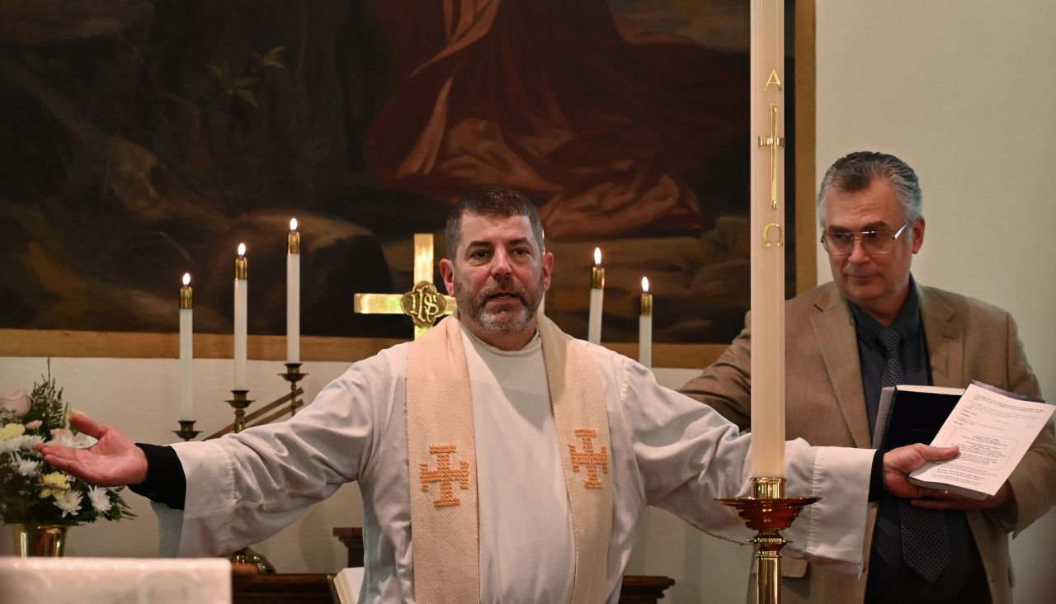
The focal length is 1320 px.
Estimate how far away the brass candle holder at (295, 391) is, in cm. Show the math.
Opposite edges: (286, 362), (298, 409)
Physical size ~ 17.4 cm
Size in the image = sqrt((298 - 286)**2 + (409 - 362)**2) = 49 px
Distance from the camera = focal length * physical size / size in the image = 1320 * 17.4 / 49 = 468.7 cm
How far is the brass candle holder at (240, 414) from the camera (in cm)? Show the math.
Opposite edges: (234, 389), (242, 430)
Physical size ~ 14.7 cm
Size in the image = sqrt((242 - 234)**2 + (430 - 389)**2) = 42 px
Distance from the camera = focal length * physical size / size in the image = 1320 * 14.7 / 42 = 462.0 cm
